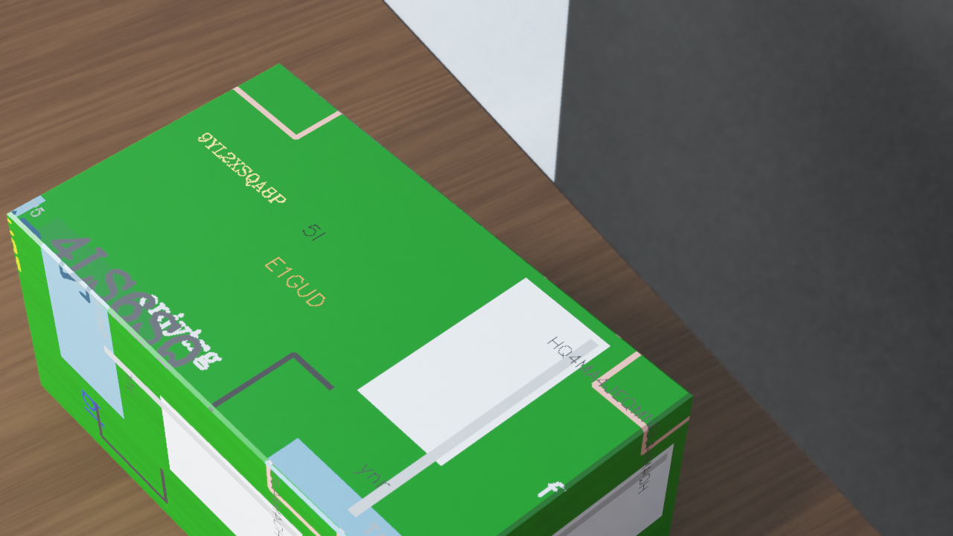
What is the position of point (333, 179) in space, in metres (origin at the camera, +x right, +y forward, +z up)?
(-0.033, 0.464, 0.021)

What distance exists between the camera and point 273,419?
0.416 metres

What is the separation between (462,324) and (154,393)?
6.9cm

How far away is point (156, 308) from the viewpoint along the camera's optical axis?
0.436 m

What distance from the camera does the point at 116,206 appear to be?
17.96 inches

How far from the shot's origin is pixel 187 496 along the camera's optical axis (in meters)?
0.456

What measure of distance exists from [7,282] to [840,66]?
0.579 m

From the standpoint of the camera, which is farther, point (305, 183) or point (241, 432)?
point (305, 183)

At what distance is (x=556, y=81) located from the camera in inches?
74.27

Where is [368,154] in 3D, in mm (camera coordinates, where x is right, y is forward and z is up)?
(-25, 470, 27)

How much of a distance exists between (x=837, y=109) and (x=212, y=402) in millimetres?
657

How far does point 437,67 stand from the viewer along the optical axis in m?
0.586

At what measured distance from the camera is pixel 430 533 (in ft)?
1.304

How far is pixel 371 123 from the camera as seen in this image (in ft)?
1.865

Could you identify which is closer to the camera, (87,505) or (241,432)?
(241,432)

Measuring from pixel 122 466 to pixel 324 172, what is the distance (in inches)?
3.44

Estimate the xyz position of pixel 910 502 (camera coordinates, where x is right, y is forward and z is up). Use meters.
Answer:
(0.239, 1.107, -0.130)

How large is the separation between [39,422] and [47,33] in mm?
146

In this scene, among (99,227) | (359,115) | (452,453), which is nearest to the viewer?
(452,453)

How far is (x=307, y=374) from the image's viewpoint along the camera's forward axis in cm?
42.4

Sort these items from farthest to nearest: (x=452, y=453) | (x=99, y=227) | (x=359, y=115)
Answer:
(x=359, y=115) > (x=99, y=227) > (x=452, y=453)
